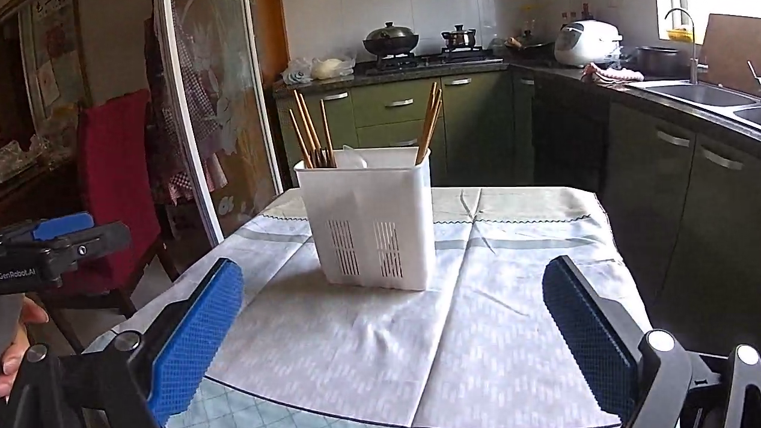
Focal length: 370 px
Input: Any idea how wide the white utensil bin is in centimeters? Reply in plain English.
Output: From the image, the width of the white utensil bin is estimated at 14.1 centimeters.
Input: I'd like the distance from the camera to the wooden chopstick at x=309, y=165. Answer in centimeters. Reply in plain English.
Output: The z-distance from the camera to the wooden chopstick at x=309, y=165 is 42.7 centimeters.
Input: Report the point-to-point distance between the wooden chopstick at x=309, y=165 and the white utensil bin at x=369, y=216. Answer in centimeters. Reply in plain English.
Output: The wooden chopstick at x=309, y=165 and the white utensil bin at x=369, y=216 sit about 9.7 centimeters from each other.
